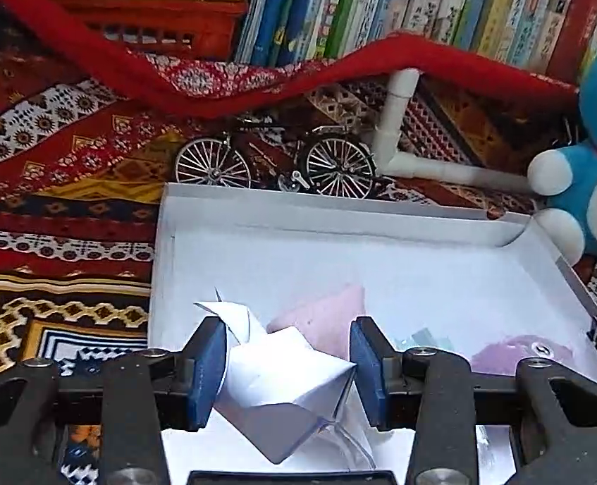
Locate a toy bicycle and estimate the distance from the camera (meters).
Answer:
(277, 163), 0.431 meters

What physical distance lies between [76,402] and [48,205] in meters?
0.300

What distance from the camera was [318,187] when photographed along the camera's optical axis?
0.425 m

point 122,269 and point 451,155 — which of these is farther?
point 451,155

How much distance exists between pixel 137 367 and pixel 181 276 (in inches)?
9.20

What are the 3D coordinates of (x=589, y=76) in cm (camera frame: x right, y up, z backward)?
(25.0, 13.7, -38.4)

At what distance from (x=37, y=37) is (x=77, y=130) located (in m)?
0.094

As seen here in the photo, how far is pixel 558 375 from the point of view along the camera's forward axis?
0.298 feet

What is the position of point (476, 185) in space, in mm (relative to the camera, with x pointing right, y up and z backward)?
(180, 56, -509)

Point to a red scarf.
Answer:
(154, 75)

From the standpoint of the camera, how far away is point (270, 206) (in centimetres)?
36.6

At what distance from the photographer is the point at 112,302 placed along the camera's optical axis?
11.48 inches

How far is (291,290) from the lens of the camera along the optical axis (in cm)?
33.8

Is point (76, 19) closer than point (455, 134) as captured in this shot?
Yes

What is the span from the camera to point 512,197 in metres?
0.511

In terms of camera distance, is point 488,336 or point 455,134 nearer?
point 488,336

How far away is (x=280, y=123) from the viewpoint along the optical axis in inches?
17.85

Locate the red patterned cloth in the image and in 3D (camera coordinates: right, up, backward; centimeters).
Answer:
(13,207), at (-20.4, 2.2, -33.7)

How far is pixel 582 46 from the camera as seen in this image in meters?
0.472

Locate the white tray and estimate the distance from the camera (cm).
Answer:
(436, 244), 40.9 cm

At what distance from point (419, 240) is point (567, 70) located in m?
0.287
